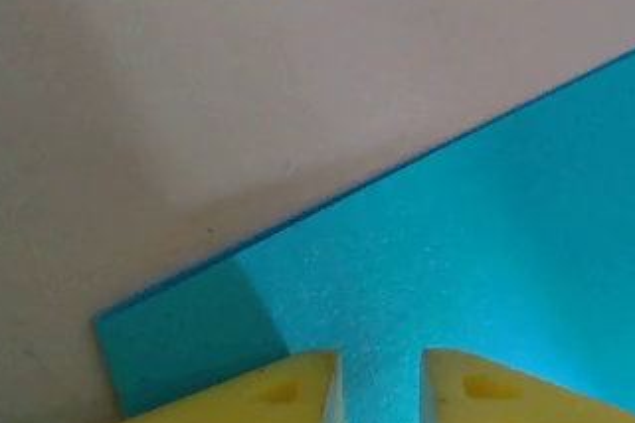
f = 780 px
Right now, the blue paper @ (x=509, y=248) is 3 centimeters from the gripper tips.
